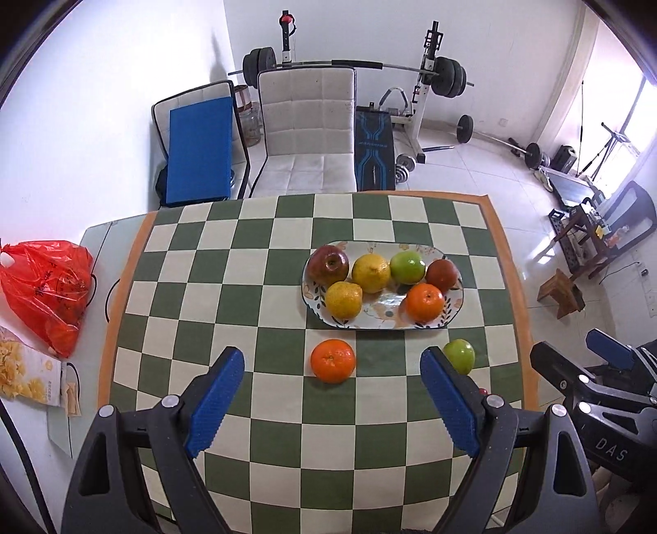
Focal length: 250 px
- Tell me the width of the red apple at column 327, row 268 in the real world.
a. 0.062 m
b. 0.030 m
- a
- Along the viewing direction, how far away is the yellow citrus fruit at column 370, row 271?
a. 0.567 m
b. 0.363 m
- b
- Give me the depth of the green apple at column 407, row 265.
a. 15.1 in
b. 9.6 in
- a
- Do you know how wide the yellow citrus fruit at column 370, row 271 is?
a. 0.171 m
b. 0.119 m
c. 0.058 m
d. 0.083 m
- c
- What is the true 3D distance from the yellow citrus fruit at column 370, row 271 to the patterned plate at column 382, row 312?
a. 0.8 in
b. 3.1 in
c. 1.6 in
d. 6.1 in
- b
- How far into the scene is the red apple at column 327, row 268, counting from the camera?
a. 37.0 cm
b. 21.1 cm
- a
